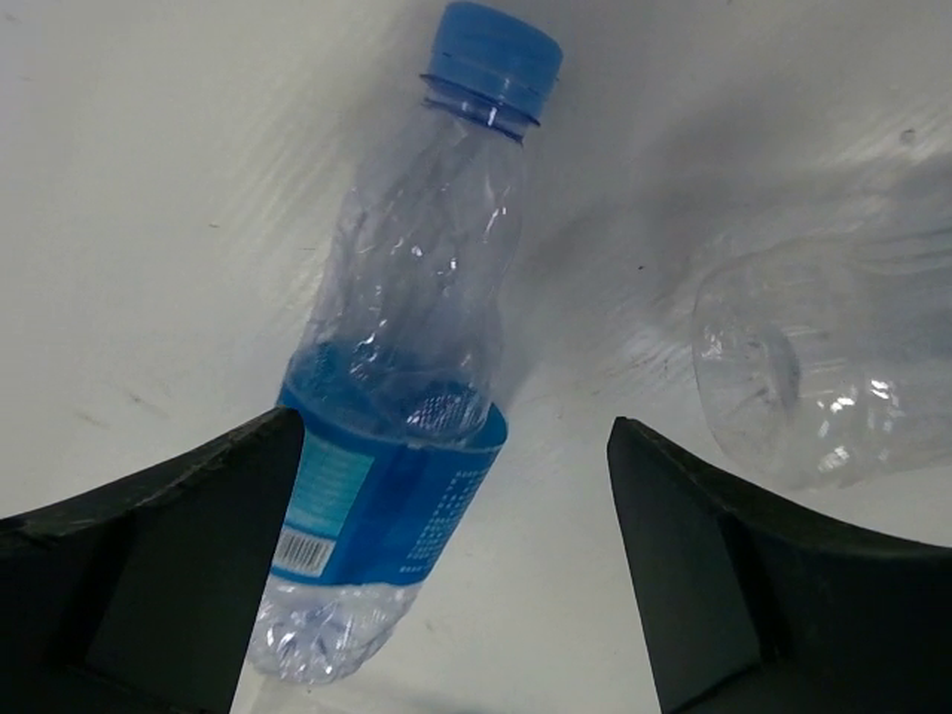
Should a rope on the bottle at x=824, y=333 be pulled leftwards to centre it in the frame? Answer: Yes
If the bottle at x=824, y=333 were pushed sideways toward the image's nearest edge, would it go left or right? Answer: Right
